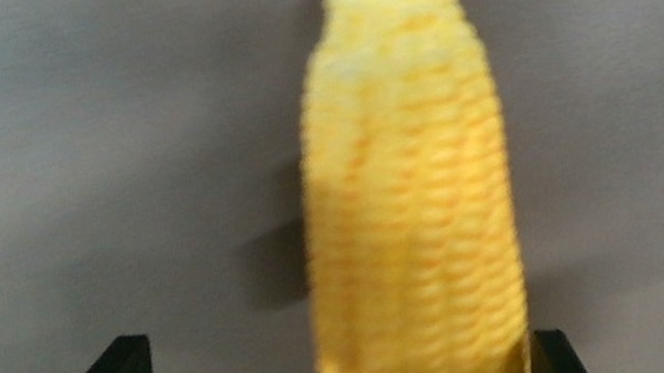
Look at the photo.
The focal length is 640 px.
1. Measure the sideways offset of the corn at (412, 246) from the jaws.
right: 1.6 centimeters
